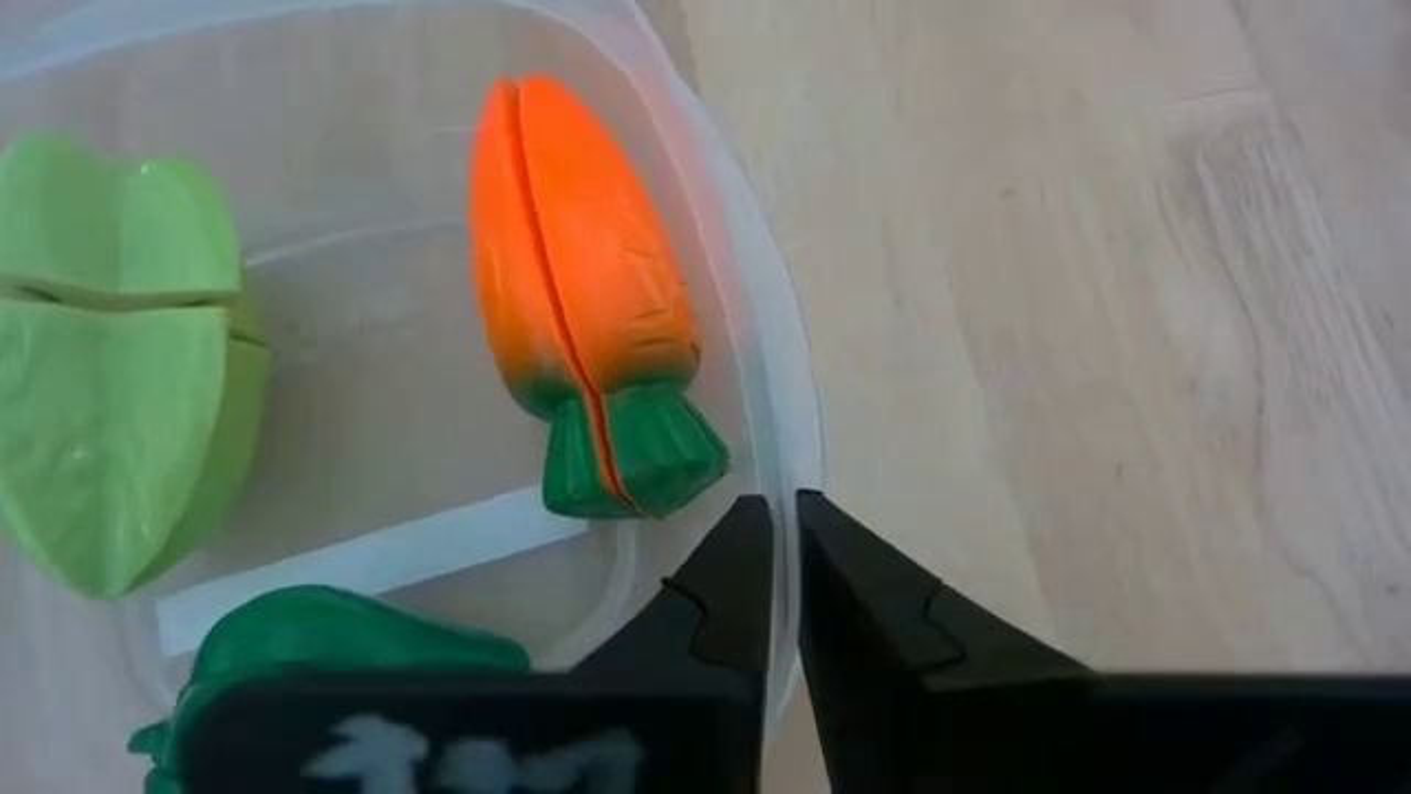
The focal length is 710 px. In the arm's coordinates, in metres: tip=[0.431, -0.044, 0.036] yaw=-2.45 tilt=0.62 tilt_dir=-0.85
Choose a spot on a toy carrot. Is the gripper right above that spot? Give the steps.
Toy carrot: at (585, 301)
Where the gripper would land: (762, 539)
Gap right in the image: about -0.031 m
Gap up in the image: about 0.035 m
Image right, in the arm's axes = (cos(yaw), sin(yaw)) = (cos(-2.45), sin(-2.45)) = (-0.770, -0.638)
Image up, in the arm's axes = (-sin(yaw), cos(yaw)) = (0.638, -0.770)
Move = gap right * image right + gap up * image up = -0.031 * (-0.770, -0.638) + 0.035 * (0.638, -0.770) = (0.046, -0.007) m
Goal = tip + move = (0.431, -0.044) + (0.046, -0.007) = (0.477, -0.051) m
Distance to move = sqrt(0.046^2 + (-0.007)^2) = 0.047 m
Lined up (within 0.02 m)? 0.047 >= 0.02, so no
